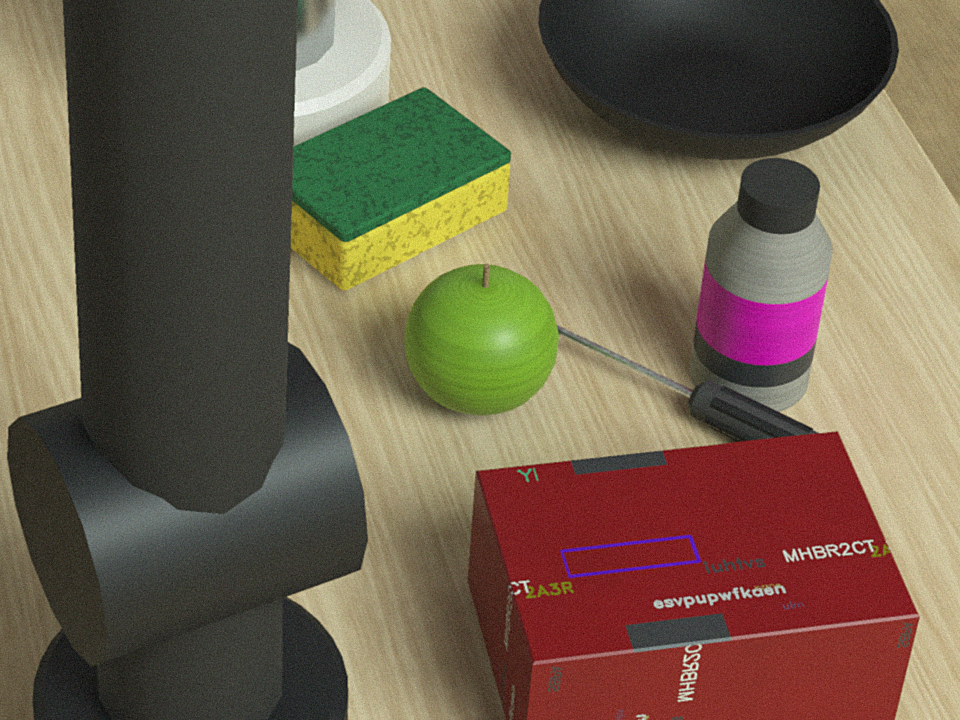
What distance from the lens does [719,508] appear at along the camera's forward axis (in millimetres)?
927

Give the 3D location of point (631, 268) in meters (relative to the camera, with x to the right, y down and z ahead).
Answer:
(0.063, -0.038, 1.112)

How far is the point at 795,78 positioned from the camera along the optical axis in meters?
1.21

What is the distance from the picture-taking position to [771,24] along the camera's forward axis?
1.23m

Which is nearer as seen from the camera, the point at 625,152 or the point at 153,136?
the point at 153,136

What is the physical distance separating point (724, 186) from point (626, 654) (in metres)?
0.33

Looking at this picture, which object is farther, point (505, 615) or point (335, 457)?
point (505, 615)

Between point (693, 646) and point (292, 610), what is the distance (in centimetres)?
13.9

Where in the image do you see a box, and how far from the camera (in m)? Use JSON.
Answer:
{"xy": [690, 586], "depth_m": 0.899}

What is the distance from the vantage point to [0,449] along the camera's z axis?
101.3cm

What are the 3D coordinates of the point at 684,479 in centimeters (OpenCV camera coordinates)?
(7.2, 4.2, 93.7)

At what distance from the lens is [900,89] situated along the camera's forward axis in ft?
7.36

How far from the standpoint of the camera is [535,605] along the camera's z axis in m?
0.89

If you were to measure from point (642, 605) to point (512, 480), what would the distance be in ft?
0.23

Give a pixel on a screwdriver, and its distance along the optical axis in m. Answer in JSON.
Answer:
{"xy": [713, 402], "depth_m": 1.031}

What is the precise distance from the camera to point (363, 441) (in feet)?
3.37

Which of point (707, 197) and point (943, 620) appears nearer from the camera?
point (943, 620)

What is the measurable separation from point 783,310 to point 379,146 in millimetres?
198

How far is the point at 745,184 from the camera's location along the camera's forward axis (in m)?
1.00
